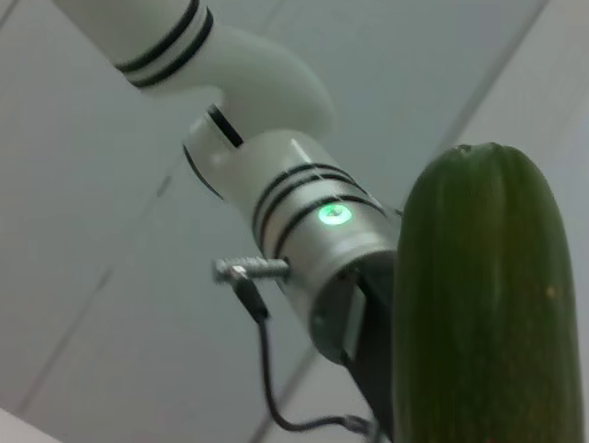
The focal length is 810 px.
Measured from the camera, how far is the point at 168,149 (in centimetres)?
112.4

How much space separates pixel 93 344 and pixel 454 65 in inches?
25.51

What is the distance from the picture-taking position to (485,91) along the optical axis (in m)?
1.151

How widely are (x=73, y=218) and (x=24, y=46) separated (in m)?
0.237

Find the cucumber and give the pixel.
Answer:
[479,347]

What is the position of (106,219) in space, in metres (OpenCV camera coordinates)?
(-0.261, -0.003, 1.129)

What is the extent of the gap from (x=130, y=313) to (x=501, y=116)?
57.7 centimetres

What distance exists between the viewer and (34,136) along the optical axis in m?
1.094

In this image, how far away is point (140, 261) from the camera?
114.9 cm

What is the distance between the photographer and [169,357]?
1.185m

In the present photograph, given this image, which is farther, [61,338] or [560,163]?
[61,338]

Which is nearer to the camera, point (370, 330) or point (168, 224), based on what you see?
point (370, 330)

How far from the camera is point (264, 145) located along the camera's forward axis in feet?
1.489

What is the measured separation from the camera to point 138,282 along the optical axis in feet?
3.790

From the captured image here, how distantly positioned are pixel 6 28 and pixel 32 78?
71 millimetres

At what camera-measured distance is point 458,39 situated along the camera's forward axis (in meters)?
1.147

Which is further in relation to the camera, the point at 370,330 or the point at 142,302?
the point at 142,302

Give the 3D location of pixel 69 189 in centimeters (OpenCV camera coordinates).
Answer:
(-30.8, -4.3, 111.3)
